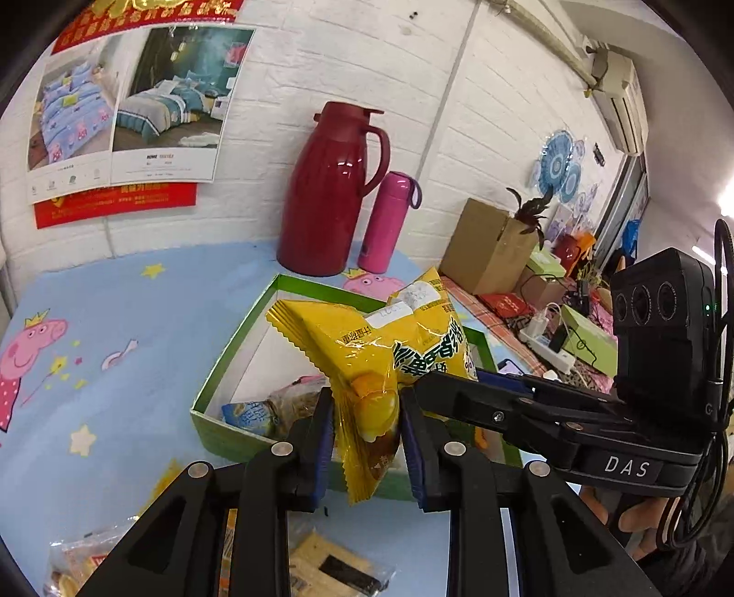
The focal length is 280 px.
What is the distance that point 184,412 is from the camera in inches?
8.86

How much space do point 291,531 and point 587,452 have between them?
0.702ft

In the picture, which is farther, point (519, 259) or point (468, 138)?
point (519, 259)

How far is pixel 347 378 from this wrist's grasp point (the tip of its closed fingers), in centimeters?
3.5

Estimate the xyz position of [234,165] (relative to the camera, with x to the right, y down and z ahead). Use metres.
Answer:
(-0.233, -0.275, 0.397)

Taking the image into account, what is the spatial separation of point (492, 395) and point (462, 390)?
0.014 meters

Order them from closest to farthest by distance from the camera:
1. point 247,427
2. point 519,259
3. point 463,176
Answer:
1. point 247,427
2. point 463,176
3. point 519,259

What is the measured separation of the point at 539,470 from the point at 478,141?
0.785 meters

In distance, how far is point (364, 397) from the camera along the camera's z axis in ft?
0.322

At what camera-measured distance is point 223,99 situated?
11.45 inches

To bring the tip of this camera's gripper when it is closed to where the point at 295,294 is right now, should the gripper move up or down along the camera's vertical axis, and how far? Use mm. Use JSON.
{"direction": "up", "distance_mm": 70}

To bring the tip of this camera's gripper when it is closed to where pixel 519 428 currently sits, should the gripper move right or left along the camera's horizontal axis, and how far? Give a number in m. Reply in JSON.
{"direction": "right", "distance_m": 0.061}

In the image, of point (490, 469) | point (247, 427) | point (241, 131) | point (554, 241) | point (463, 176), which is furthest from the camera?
point (554, 241)

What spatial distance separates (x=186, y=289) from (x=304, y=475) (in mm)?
394

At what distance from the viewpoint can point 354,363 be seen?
10.2 centimetres

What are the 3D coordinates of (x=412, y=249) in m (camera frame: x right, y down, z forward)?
(0.124, -0.201, 0.755)

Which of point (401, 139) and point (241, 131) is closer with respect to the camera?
point (241, 131)

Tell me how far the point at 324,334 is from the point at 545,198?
0.836 meters

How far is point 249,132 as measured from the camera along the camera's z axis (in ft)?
1.217

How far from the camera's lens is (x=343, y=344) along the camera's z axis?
0.103 metres

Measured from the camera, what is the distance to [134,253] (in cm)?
38.4

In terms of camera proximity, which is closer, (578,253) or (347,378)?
(347,378)

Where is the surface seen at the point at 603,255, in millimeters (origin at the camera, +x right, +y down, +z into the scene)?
(2094, -596, 1815)

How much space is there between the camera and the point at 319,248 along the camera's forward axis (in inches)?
18.13

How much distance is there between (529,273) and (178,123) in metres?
1.024

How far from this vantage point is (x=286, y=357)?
318mm

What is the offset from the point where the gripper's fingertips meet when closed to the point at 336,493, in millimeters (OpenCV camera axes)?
(-27, 115, 83)
